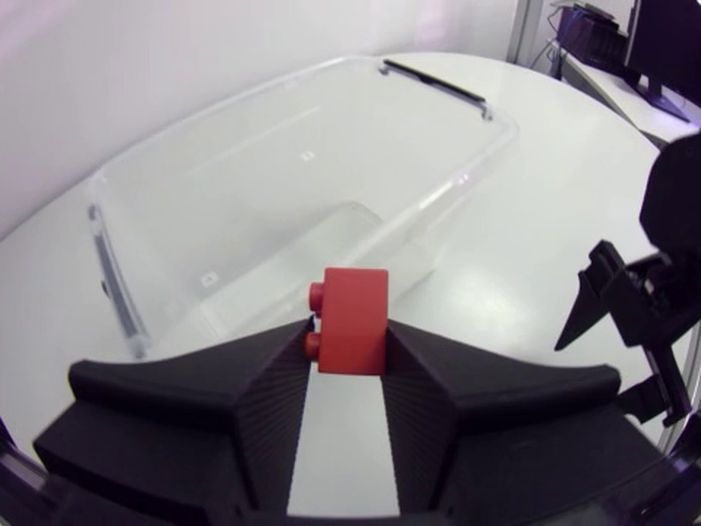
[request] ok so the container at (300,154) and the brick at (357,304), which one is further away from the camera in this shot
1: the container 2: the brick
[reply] 1
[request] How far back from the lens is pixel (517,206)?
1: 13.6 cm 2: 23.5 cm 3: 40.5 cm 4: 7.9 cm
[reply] 3
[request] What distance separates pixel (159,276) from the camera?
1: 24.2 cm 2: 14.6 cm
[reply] 1
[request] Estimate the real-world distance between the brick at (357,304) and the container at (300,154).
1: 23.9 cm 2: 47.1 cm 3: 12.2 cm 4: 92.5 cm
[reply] 1
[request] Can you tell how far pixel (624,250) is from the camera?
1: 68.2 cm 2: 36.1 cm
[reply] 2
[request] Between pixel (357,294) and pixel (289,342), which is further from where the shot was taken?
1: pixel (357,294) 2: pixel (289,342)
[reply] 1
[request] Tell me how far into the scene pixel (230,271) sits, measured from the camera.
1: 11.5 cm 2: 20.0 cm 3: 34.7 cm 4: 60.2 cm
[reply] 3
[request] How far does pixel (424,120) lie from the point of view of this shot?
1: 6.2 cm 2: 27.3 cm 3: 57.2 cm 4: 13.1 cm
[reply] 2
